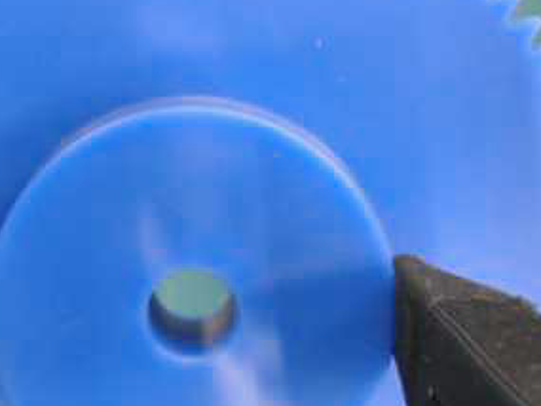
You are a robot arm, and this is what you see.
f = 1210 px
pixel (409, 386) depth estimate (millimetres): 152
distance from camera to pixel (435, 332) (millimetres): 136
distance from pixel (429, 350) to pixel (409, 386) (millimetres): 13
depth at pixel (429, 350) (millimetres): 140
